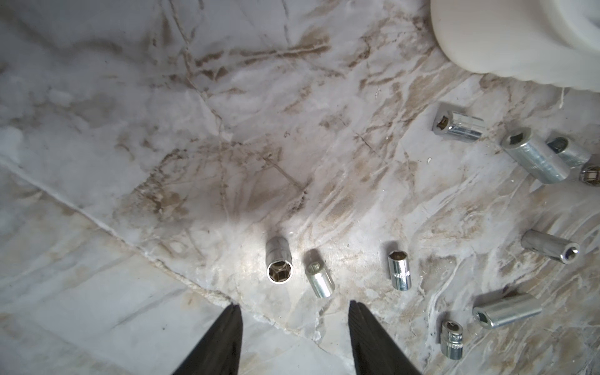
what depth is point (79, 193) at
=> I'd estimate 0.125 metres.
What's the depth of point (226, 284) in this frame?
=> I'd say 0.150 metres.
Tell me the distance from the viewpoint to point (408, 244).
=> About 0.163 metres.
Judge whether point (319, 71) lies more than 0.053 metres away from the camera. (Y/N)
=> Y
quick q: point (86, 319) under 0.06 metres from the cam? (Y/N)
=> N
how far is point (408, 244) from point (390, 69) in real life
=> 0.118 metres or so.
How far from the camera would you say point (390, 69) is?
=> Roughly 0.134 metres from the viewpoint.
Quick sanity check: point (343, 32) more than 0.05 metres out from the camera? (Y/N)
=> Y
